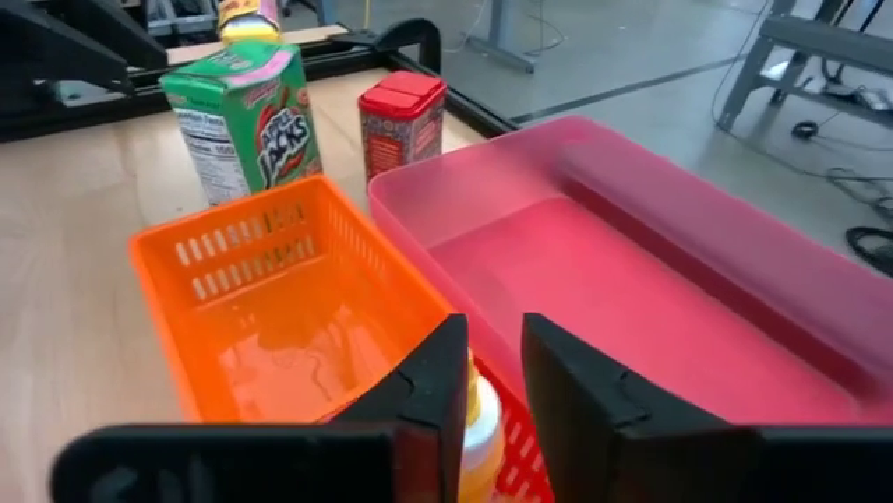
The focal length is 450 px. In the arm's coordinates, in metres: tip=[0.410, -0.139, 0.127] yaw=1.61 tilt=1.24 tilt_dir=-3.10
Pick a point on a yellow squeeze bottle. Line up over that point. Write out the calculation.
Yellow squeeze bottle: pixel (246, 23)
Where the gripper would land: (483, 402)
Gap right in the picture ≈ -0.142 m
Gap up in the picture ≈ 0.241 m
Picture right, in the arm's axes = (cos(yaw), sin(yaw)) = (cos(1.61), sin(1.61)) = (-0.039, 0.999)
Picture up, in the arm's axes = (-sin(yaw), cos(yaw)) = (-0.999, -0.039)
Move = gap right × picture right + gap up × picture up = -0.142 × (-0.039, 0.999) + 0.241 × (-0.999, -0.039) = (-0.235, -0.151) m
Goal = tip + move = (0.410, -0.139) + (-0.235, -0.151) = (0.175, -0.290) m
Length of the move = √((-0.235)² + (-0.151)²) = 0.279 m
Lined up already (within 0.02 m)? 0.279 ≥ 0.02, so no
